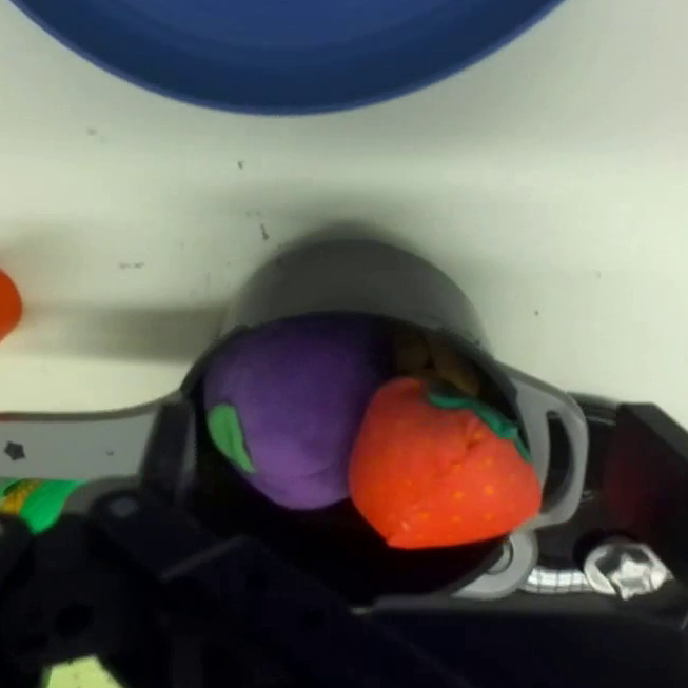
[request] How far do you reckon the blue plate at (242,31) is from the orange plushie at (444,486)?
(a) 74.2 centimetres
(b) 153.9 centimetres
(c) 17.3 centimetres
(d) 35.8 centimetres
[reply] c
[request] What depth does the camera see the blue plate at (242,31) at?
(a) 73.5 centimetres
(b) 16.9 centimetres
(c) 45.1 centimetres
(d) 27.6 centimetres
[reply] d
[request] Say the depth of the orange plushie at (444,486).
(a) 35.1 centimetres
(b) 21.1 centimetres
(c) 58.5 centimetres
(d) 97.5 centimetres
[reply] b
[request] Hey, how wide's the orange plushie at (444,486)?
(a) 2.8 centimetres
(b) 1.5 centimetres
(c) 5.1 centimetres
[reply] c
